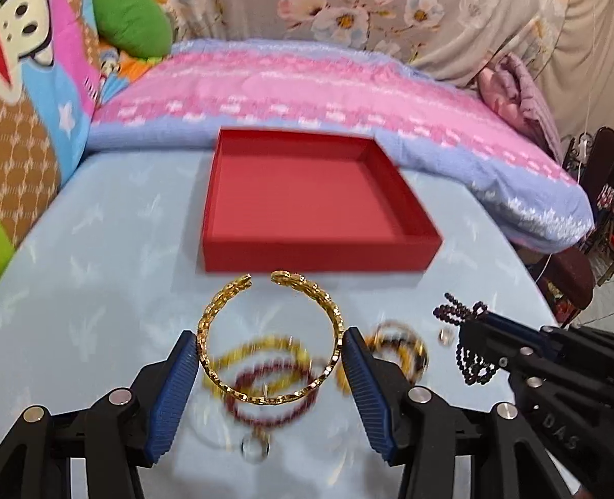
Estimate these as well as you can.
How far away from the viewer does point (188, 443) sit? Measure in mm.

184

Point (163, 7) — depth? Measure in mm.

755

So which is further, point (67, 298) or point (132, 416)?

point (67, 298)

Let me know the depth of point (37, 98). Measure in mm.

259

